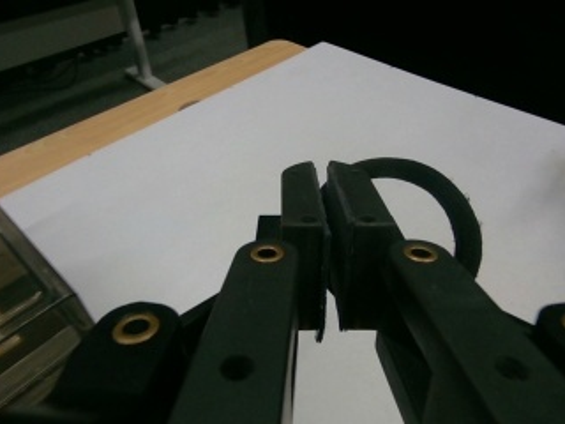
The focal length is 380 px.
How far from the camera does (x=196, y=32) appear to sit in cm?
237.3

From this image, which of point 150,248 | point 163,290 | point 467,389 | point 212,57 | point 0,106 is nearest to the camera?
point 467,389

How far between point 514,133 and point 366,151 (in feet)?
0.584

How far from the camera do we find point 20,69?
185.0 cm

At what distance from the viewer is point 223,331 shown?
0.057 m

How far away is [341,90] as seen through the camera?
50.6cm

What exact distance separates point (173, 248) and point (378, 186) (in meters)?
0.201

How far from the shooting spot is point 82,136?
468 mm

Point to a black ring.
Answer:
[438, 195]

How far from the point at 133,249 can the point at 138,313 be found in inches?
10.95

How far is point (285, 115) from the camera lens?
0.465 meters

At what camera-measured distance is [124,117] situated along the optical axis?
1.631 ft

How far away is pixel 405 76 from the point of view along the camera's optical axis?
52.9 centimetres

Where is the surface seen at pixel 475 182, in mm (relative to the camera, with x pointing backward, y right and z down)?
(-378, 194, -29)

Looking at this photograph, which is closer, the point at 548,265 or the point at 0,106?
the point at 548,265

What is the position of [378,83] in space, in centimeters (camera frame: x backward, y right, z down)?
(-51.5, 13.1, -17.4)

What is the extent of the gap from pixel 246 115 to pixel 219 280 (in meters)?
0.236

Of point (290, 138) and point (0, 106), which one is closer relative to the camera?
point (290, 138)
